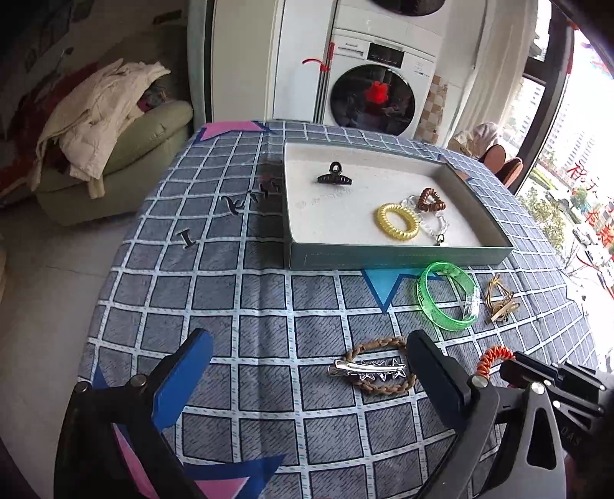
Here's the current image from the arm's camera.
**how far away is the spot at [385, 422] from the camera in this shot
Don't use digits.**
Five inches.

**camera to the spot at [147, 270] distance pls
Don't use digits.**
Eight inches.

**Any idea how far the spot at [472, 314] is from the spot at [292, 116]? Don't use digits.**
Fifty-four inches.

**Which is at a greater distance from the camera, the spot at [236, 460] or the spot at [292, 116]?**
The spot at [292, 116].

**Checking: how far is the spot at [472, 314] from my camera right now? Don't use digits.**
Seven inches.

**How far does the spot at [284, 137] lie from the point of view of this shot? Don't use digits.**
Sixteen inches.

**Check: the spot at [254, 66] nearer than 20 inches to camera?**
Nope.

